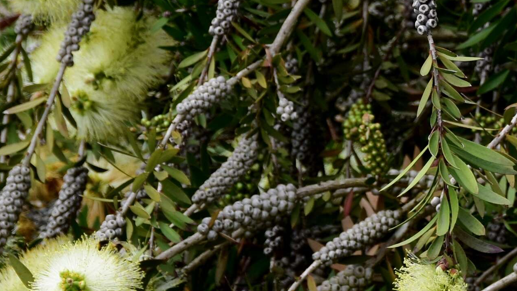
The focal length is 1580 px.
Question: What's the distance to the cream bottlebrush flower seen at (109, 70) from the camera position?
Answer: Approx. 99.8 cm.

